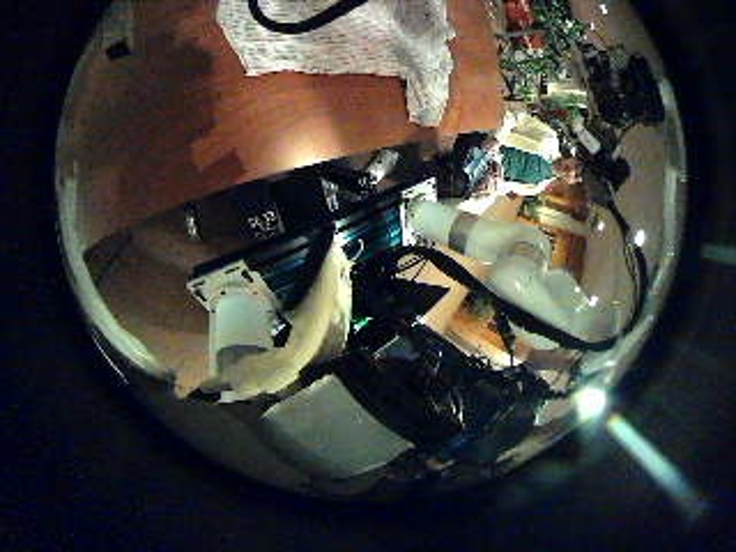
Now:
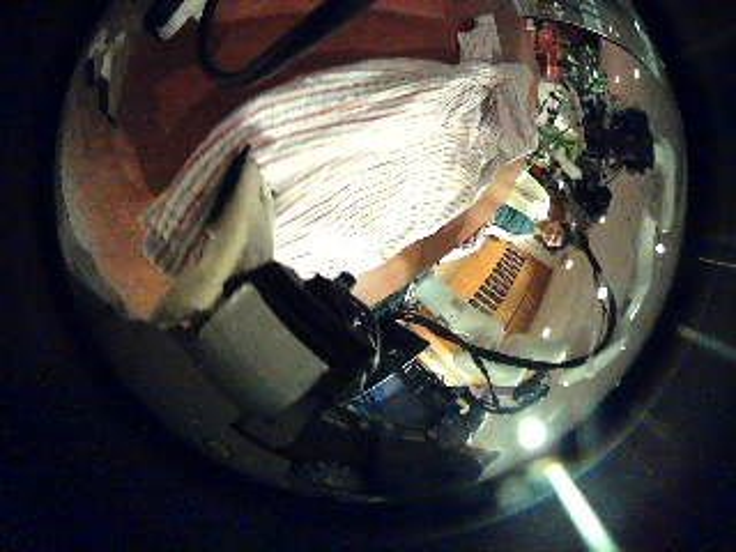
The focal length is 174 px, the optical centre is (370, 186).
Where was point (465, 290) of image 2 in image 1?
hidden
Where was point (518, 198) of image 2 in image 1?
[523, 139]
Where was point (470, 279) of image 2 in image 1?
hidden
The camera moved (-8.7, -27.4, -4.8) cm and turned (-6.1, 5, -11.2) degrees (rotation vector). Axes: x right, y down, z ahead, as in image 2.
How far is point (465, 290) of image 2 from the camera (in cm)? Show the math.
In image 1: hidden, so can't triangulate
Estimated depth ≈ 407.2 cm
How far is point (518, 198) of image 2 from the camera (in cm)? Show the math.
In image 1: (523, 139)
Lens distortion: too large to triangulate
Estimated depth ≈ 91.4 cm
